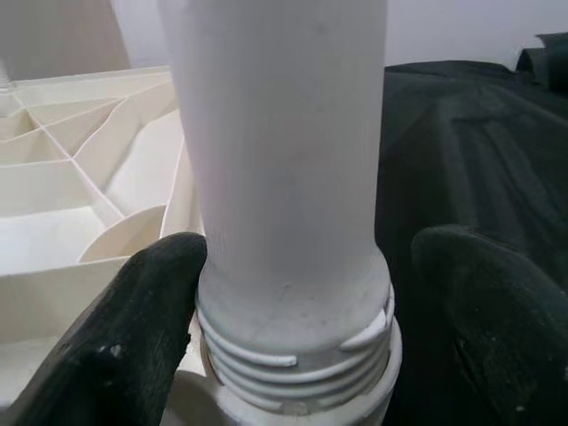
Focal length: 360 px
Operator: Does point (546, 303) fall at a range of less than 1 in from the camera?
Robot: no
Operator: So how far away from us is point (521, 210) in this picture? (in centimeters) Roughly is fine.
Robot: 20
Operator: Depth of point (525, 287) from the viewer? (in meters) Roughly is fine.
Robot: 0.06
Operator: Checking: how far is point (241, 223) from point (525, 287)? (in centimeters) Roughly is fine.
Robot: 5
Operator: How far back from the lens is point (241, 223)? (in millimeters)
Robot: 61
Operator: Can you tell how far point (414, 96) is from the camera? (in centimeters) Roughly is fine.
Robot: 34
